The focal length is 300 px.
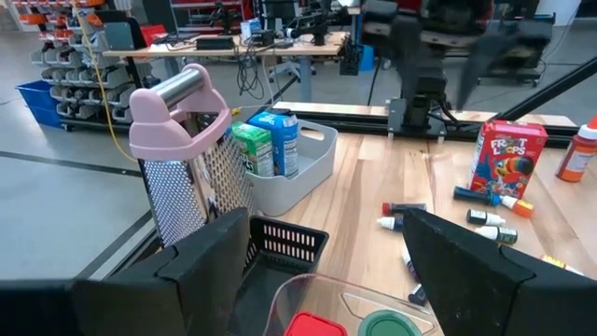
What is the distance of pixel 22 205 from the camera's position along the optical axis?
198.6 cm

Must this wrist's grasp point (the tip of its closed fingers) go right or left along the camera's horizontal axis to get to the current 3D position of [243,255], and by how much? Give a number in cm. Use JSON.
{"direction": "left", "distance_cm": 2.9}

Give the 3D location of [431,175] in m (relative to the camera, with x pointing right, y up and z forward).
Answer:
(0.244, -0.008, 0.563)

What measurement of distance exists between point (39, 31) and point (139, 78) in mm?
906

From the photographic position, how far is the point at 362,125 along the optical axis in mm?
727

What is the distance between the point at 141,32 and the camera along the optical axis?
2303 millimetres

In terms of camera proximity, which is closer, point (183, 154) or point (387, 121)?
point (183, 154)

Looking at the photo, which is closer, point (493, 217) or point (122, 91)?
point (493, 217)

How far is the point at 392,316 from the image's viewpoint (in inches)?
8.76

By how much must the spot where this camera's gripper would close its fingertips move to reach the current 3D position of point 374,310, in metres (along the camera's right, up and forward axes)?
(0.048, -0.092, 0.129)

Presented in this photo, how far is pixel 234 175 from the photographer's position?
39.1 cm

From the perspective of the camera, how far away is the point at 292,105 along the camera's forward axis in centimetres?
87.8

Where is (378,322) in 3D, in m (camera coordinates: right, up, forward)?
(0.057, -0.111, 0.221)

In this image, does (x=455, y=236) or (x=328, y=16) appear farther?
(x=328, y=16)

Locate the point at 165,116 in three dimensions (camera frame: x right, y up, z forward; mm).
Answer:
(-128, 52, 283)

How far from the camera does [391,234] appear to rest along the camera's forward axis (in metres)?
0.441

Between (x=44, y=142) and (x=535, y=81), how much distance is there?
5220mm

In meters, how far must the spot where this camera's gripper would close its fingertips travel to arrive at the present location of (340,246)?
0.332

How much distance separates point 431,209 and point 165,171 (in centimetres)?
39.3

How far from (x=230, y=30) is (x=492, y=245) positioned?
2.878m

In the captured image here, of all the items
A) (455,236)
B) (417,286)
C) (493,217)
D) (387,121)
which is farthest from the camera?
(387,121)

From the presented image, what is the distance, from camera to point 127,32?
7.295ft

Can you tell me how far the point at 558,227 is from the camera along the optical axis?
43.2cm

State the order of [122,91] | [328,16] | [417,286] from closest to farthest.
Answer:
1. [417,286]
2. [328,16]
3. [122,91]

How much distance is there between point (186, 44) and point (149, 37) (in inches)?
13.91

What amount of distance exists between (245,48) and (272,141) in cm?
180.4

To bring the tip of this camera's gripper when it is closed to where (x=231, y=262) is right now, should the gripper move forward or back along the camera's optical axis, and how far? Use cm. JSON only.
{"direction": "back", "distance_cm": 2.2}
